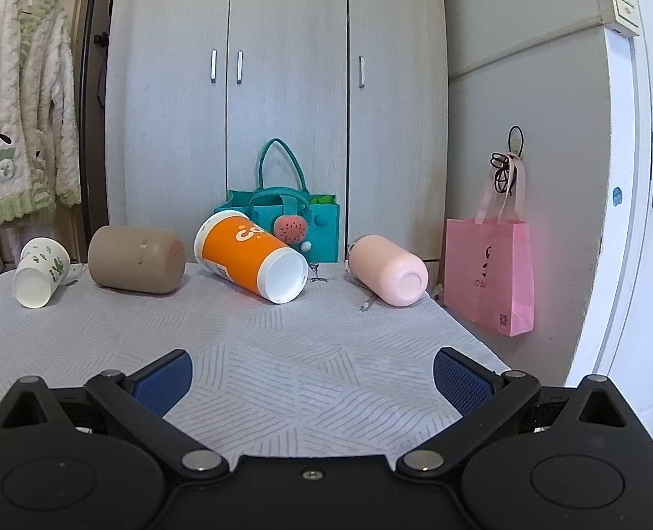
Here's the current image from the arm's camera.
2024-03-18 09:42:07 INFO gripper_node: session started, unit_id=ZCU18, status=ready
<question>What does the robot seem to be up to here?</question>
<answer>It seems to be getting ready to pick up or set upright one of the cups lying on their sides, as its gripper is open and empty.</answer>
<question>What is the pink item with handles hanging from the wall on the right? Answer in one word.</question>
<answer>Bag</answer>
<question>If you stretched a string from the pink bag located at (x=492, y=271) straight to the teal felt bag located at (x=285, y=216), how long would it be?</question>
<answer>50.9 cm</answer>
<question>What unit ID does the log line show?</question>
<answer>The log line shows the unit ID ZCU18.</answer>
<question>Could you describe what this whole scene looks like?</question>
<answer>Four cups or cup-like containers lie on their sides on a pale, line-patterned surface, with a teal bag behind them and a pale wardrobe in the background. A pink bag hangs on the wall to the right, and fluffy clothing hangs at the left. The open black gripper with blue pads is visible along the bottom.</answer>
